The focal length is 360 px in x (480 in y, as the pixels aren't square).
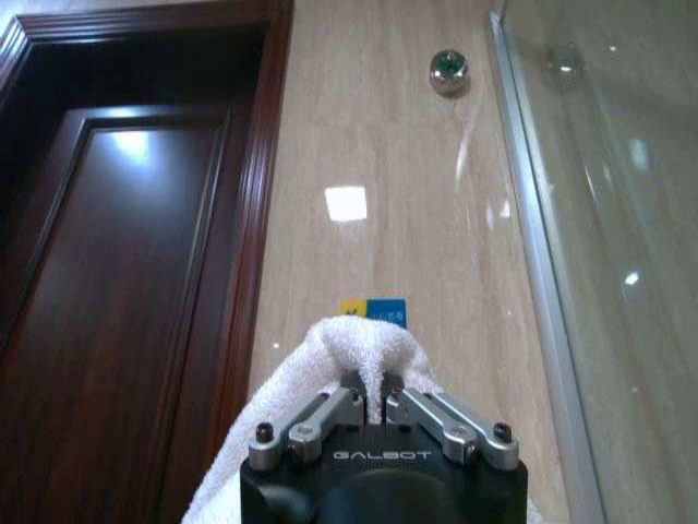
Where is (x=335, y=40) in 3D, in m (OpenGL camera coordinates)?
(-0.035, 0.427, -0.906)

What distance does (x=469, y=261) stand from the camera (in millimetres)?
653

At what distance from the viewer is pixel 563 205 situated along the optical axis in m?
0.59

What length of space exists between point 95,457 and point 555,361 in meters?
0.84

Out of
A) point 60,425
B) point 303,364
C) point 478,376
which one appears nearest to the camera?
point 303,364

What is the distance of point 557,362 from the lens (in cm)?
54.4

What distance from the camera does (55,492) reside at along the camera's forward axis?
665 millimetres

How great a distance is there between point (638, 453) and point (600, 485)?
5.6 centimetres

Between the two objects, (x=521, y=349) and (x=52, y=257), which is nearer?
(x=521, y=349)

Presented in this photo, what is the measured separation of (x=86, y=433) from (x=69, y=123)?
0.70 m

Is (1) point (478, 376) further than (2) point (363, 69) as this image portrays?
No

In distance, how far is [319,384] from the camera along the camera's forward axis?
0.671 feet

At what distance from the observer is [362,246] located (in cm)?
68.5

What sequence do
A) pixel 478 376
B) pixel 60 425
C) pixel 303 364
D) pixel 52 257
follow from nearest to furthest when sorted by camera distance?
pixel 303 364, pixel 478 376, pixel 60 425, pixel 52 257

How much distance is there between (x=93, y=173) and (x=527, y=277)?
107.0 cm

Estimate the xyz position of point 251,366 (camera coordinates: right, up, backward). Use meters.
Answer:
(-0.171, -0.133, -0.618)

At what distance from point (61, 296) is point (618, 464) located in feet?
3.58

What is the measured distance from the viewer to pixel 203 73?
1014 millimetres

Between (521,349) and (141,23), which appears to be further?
(141,23)

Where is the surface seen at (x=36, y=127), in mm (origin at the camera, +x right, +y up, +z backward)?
(-873, 286, -997)

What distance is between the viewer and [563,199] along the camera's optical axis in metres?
0.60

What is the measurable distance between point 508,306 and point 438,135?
312 mm

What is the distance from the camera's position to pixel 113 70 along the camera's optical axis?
1021mm
